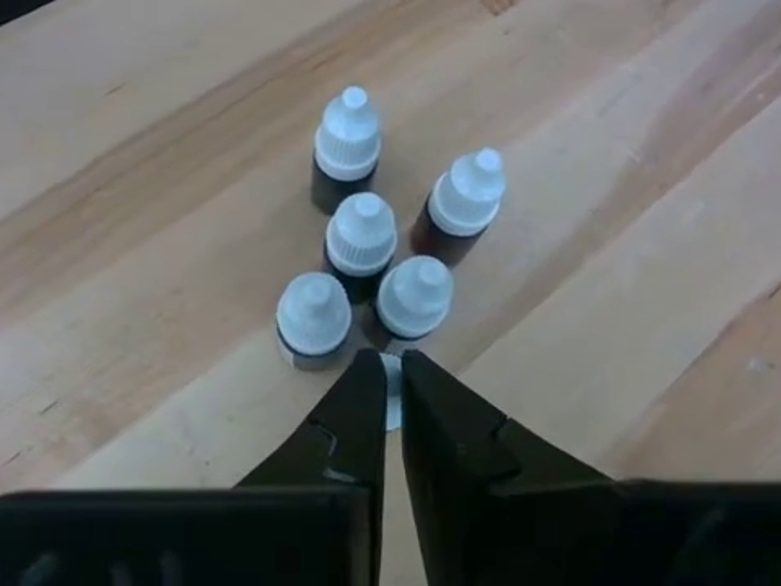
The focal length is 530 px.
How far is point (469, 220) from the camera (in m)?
0.135
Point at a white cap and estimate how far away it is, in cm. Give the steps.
Pixel: (347, 140)
Endpoints: (316, 133), (379, 133)
Span in pixels = 379 − 316 = 63 px
Real span ≈ 1.6 cm
Distance from the camera = focal length × real span ÷ span in pixels = 530 × 1.6 ÷ 63 = 13.5 cm
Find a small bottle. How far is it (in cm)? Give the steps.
Pixel: (459, 212)
Endpoints: (433, 189), (490, 221)
Span in pixels = √((490 − 433)² + (221 − 189)²) = 65 px
Real span ≈ 1.7 cm
Distance from the camera = focal length × real span ÷ span in pixels = 530 × 1.7 ÷ 65 = 13.9 cm
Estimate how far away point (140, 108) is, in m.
0.174
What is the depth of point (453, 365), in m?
0.156
